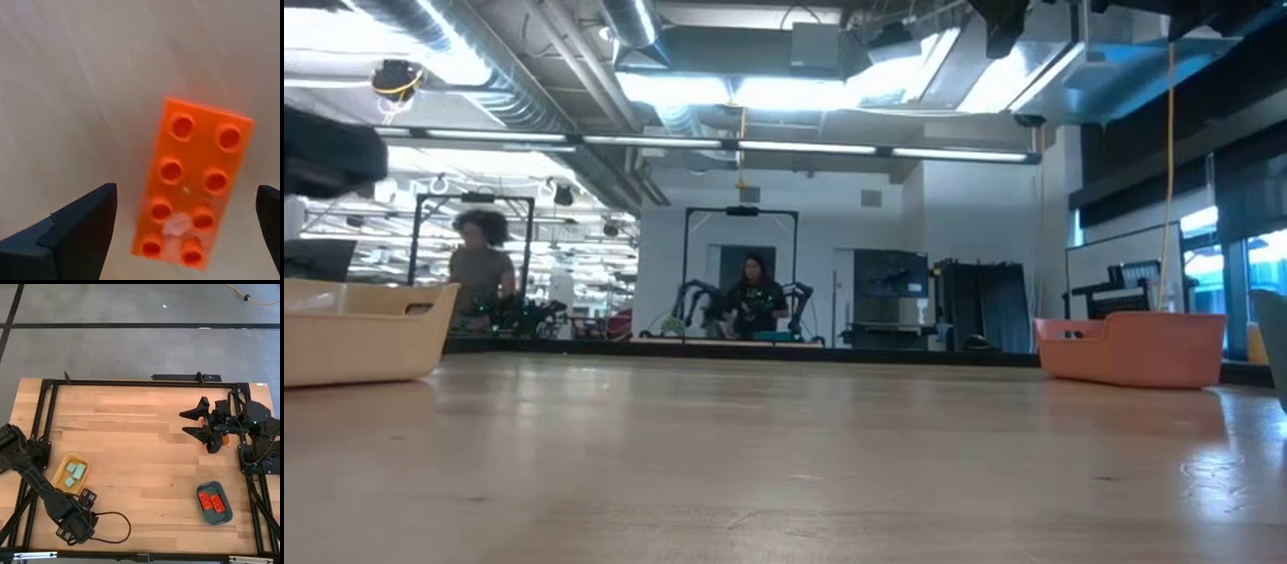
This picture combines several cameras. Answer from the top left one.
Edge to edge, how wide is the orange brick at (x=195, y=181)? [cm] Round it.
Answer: 3
